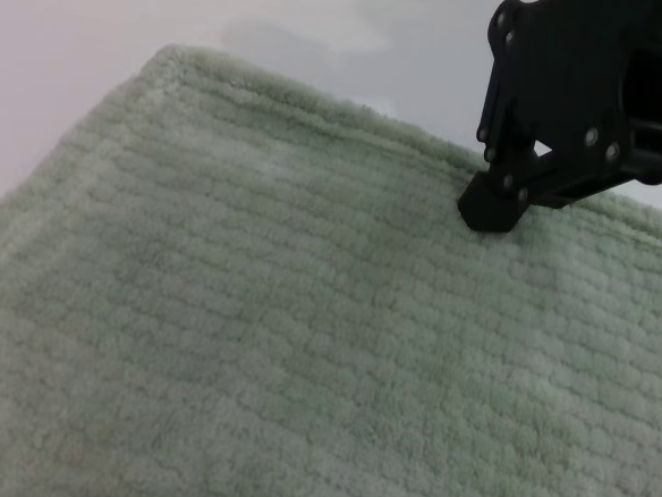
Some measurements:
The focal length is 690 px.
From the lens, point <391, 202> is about 0.28 m away.
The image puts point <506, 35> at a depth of 0.25 m.
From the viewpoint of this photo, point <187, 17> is 0.34 m away.
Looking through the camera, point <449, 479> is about 0.21 m away.
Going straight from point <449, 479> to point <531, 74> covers 0.14 m.
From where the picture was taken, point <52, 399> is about 0.22 m away.
